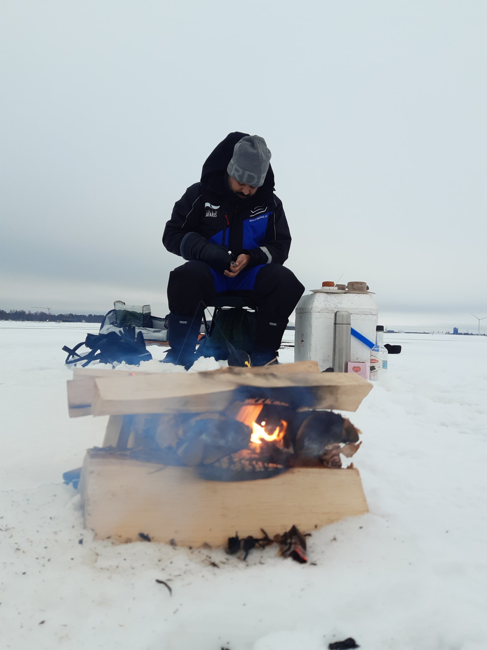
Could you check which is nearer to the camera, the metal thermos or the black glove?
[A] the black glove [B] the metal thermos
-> A
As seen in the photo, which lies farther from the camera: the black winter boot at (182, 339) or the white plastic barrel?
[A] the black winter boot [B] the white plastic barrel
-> B
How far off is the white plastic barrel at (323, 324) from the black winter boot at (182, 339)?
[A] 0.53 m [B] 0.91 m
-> B
